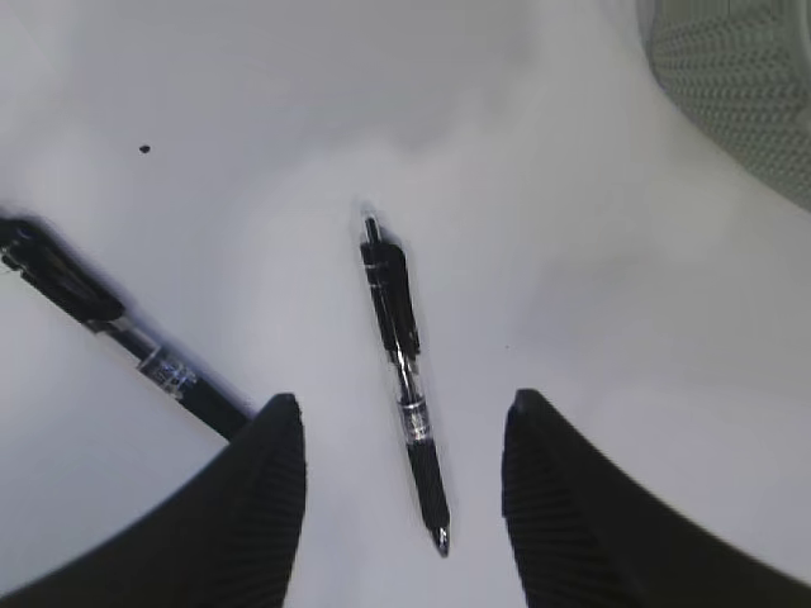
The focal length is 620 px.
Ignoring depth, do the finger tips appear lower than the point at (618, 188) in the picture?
Yes.

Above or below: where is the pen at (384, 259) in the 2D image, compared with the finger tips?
In the 2D image, the pen at (384, 259) is above the finger tips.

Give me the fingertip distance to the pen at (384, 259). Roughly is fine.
I estimate 0.12m.

